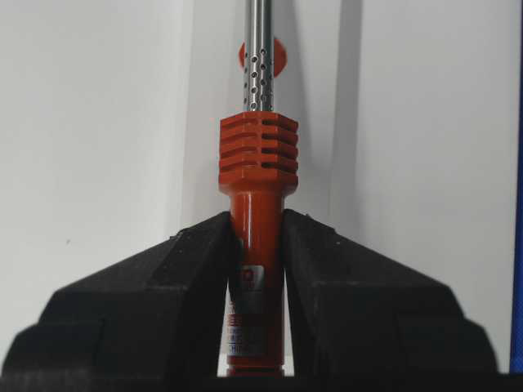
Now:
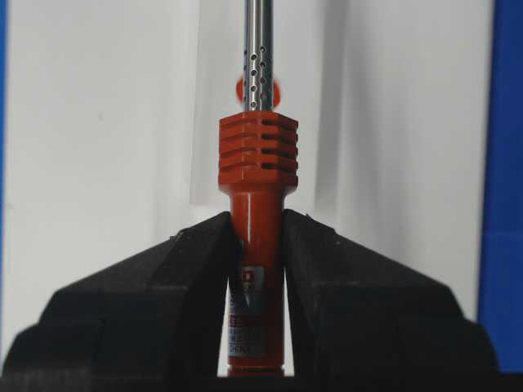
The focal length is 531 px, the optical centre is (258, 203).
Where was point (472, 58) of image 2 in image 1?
[502, 165]
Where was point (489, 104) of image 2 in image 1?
[520, 217]
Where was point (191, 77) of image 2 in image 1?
[175, 191]
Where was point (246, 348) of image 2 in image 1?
moved
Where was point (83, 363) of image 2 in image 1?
on the gripper
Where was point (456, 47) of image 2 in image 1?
[484, 153]
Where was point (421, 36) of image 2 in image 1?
[444, 140]
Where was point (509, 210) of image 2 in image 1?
out of view
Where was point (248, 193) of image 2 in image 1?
moved
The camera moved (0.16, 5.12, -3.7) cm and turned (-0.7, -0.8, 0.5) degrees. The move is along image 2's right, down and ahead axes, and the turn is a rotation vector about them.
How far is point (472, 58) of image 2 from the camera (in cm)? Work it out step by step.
Match in image 1: (502, 165)
Lens distortion: small
Without the rotation = (502, 165) rotated by (0.7, 0.8, -0.5) degrees = (511, 156)
Parallax in y = 156 − 58 = 98 px
Pixels from centre = 156 − 203 = -47 px
Depth = (focal length × move down − pixels from centre × move ahead) / parallax = (531 × 5.12 − (-47) × (-3.7)) / 98 = (2718.72 − 173.9) / 98 = 2544.82 / 98 = 26.0 cm
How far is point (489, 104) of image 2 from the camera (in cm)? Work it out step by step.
Match in image 1: (520, 217)
Lens distortion: small
Without the rotation = (520, 217) rotated by (0.7, 0.8, -0.5) degrees = (529, 208)
Parallax in y = 208 − 104 = 104 px
Pixels from centre = 208 − 203 = 5 px
Depth = (focal length × move down − pixels from centre × move ahead) / parallax = (531 × 5.12 − 5 × (-3.7)) / 104 = (2718.72 − (-18.5)) / 104 = 2737.22 / 104 = 26.3 cm
